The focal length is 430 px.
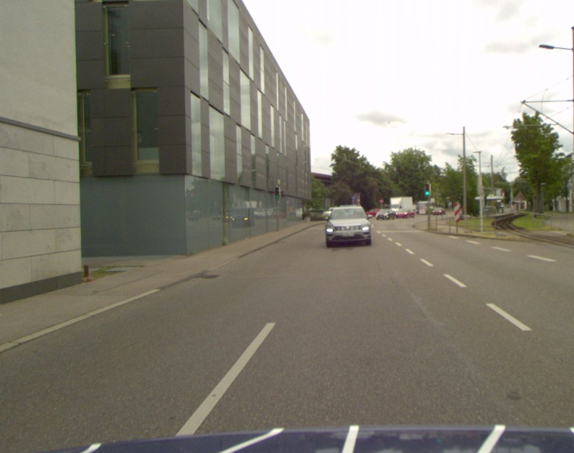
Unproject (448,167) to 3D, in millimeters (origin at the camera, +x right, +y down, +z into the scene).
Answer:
(18609, -6731, 46339)

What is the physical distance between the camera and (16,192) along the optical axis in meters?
8.86

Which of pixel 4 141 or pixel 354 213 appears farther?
pixel 354 213

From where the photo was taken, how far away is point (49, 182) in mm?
9684

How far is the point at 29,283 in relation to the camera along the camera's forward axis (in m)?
9.16

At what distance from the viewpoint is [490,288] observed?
8071 mm

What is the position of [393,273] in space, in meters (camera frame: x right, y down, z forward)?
(2.71, 1.15, 10.41)

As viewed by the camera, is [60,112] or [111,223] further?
[111,223]

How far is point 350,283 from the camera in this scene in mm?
9449

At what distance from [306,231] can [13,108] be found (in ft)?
77.7

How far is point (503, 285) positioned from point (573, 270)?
3.06m

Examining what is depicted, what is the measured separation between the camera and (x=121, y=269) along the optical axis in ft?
45.9

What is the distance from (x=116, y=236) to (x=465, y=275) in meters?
12.8

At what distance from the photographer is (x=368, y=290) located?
8482 millimetres

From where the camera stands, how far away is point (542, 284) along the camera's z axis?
8235 mm

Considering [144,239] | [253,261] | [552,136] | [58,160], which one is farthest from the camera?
[552,136]

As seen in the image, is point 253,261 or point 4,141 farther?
point 253,261

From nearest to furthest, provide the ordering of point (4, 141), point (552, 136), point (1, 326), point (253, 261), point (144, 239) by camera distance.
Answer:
point (1, 326), point (4, 141), point (253, 261), point (144, 239), point (552, 136)

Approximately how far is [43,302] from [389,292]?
6773 millimetres

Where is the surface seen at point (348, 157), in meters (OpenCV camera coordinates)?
(11.94, -12.76, 78.20)

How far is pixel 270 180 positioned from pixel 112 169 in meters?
14.3

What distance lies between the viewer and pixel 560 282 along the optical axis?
8.35 meters

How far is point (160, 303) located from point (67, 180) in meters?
3.56
